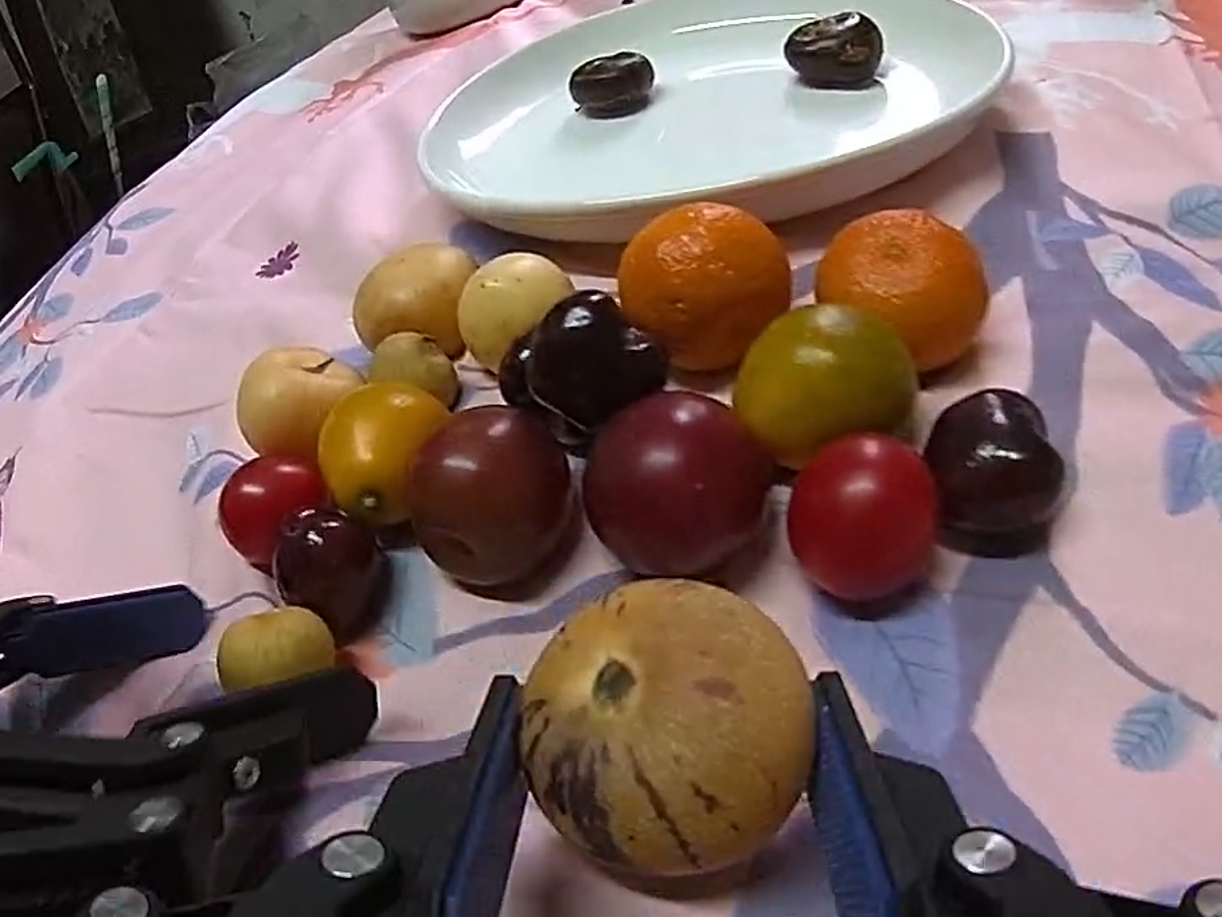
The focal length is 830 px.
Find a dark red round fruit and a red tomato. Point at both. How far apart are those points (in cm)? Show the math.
Dark red round fruit: pixel (679, 475), depth ≈ 16.4 cm
Red tomato: pixel (866, 499), depth ≈ 15.4 cm
Gap in the image plane ≈ 3.6 cm
Depth gap = 16.4 - 15.4 = 1.0 cm
Total distance = √(gap in the image plane² + depth gap²) = √(3.6² + 1.0²) = 3.7 cm
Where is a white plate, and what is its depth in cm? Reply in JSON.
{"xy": [731, 123], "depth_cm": 33.0}
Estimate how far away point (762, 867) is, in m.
0.118
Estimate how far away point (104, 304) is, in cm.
39.6
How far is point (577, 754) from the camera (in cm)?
10.0
